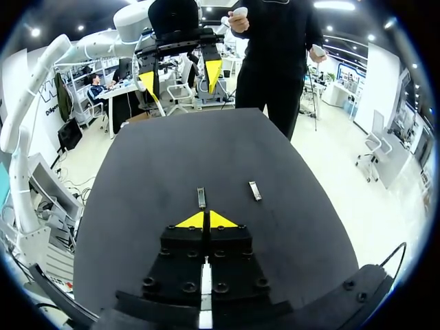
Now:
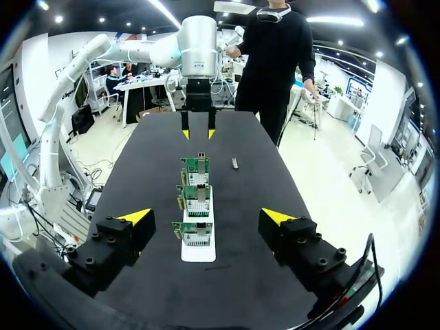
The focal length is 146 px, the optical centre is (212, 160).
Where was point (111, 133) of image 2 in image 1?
[99, 146]
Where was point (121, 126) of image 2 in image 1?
[109, 137]
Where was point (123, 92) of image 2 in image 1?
[107, 100]
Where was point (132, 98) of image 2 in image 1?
[117, 106]
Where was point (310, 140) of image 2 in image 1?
[312, 131]
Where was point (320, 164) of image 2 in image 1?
[326, 156]
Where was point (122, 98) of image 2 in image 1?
[106, 107]
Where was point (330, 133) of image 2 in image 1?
[329, 122]
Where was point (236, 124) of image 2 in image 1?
[243, 126]
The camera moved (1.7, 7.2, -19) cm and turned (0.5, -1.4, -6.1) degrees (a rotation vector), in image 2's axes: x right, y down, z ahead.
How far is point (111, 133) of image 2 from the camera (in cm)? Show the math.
In image 1: (99, 146)
Lens distortion: too large to triangulate
Estimated depth ≈ 206.4 cm
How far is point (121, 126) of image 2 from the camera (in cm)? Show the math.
In image 1: (109, 137)
Lens distortion: too large to triangulate
Estimated depth ≈ 223.3 cm
